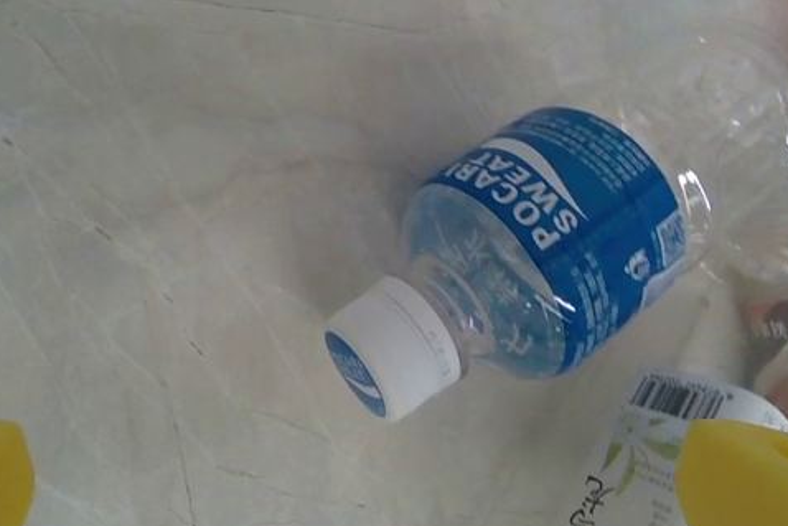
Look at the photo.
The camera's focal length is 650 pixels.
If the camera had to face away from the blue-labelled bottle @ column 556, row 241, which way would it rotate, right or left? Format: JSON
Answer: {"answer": "left"}
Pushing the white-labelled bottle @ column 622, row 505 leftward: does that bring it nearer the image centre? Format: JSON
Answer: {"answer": "yes"}
